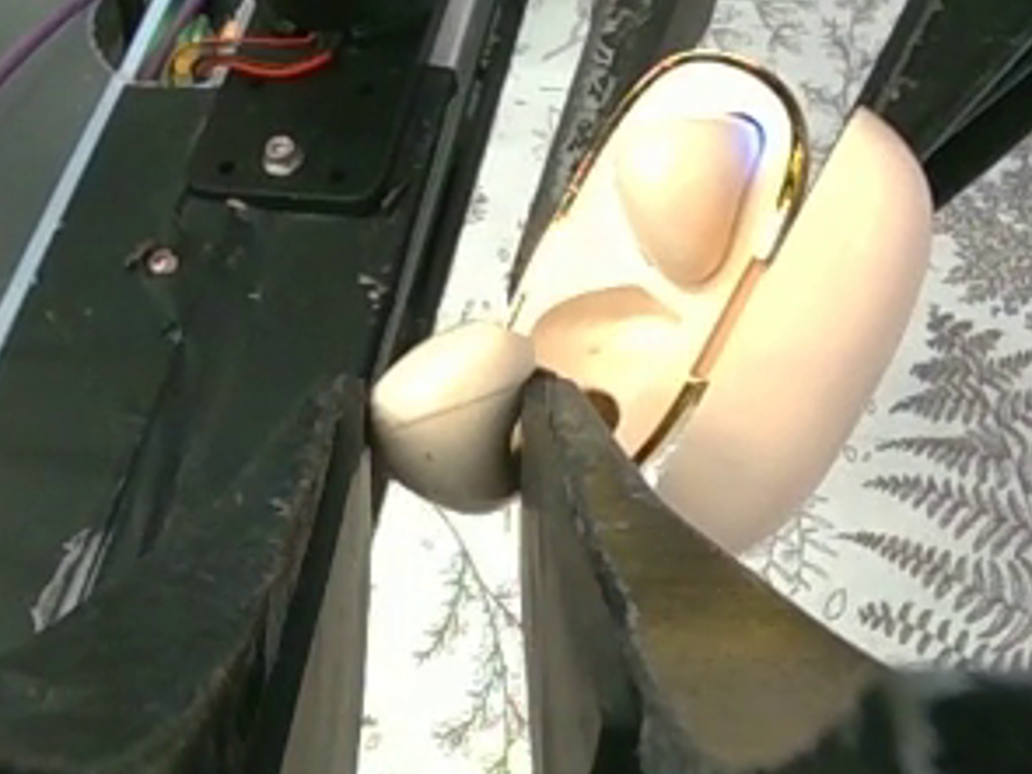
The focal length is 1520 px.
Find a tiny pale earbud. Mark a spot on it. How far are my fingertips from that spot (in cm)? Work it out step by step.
Where the fingertips would meet: pixel (443, 414), depth ≈ 14.9 cm
Tiny pale earbud: pixel (690, 155), depth ≈ 16.3 cm
Ahead = object depth - fingertip depth = 16.3 - 14.9 = 1.4 cm
Right of the fingertips ≈ 2.7 cm
Down from the fingertips ≈ -2.6 cm
Total distance = √(ahead² + right² + down²) = √(1.4² + 2.7² + (-2.6)²) = 4.0 cm
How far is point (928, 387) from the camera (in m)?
0.44
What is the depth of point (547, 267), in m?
0.17
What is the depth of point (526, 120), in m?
0.53
